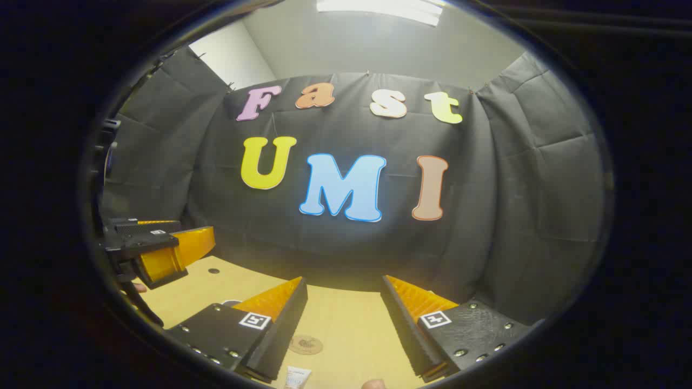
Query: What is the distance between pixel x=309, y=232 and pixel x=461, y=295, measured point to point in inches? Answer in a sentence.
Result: They're about 32.8 inches apart.
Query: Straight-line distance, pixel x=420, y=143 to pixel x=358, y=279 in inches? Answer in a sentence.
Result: It comes to 27.3 inches.
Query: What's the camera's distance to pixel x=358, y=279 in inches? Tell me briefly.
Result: 25.0 inches, roughly.
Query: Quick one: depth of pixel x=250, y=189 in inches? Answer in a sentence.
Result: Pixel x=250, y=189 sits about 27.0 inches away.
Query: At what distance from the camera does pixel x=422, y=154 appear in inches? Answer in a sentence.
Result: That's 26.0 inches.
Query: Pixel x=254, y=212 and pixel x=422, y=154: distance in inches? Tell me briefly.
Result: approx 30.3 inches
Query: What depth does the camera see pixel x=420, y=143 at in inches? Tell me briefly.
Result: Estimated at 26.2 inches.
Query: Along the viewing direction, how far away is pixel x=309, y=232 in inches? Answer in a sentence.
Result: Pixel x=309, y=232 sits about 25.9 inches away.
